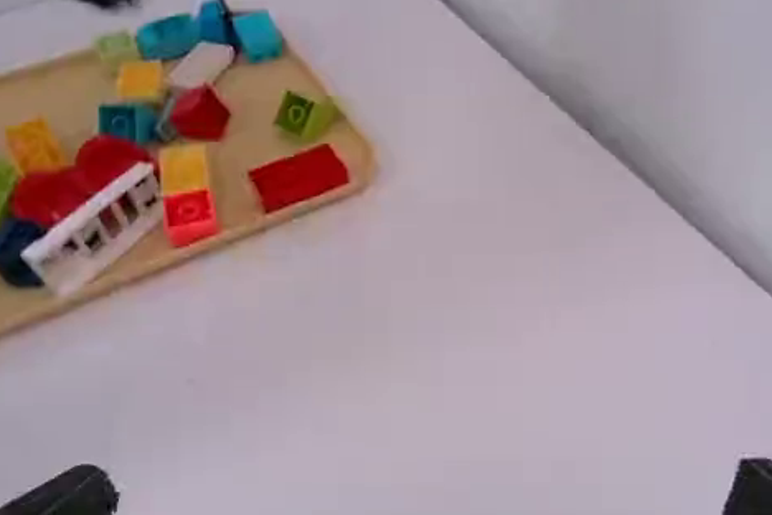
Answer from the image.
Considering only horizontal position, should the small yellow block near column 141, row 80 be moved right or left to be centred in the frame?
Answer:
Right.
answer left or right: which way must the tan tray near column 63, row 89 move to be horizontally centred in the image?
Answer:
Right.
Seen from the wrist camera, is moving the small yellow block near column 141, row 80 toward the red block near column 297, row 179 a move to the right or to the left?
Answer:
Right.
In screen terms, is the small yellow block near column 141, row 80 up or down from the red block near column 297, row 179?
Answer:
Up.
Using the red block near column 297, row 179 as the origin, is the tan tray near column 63, row 89 up or down along the image's vertical axis?
Answer:
Up.
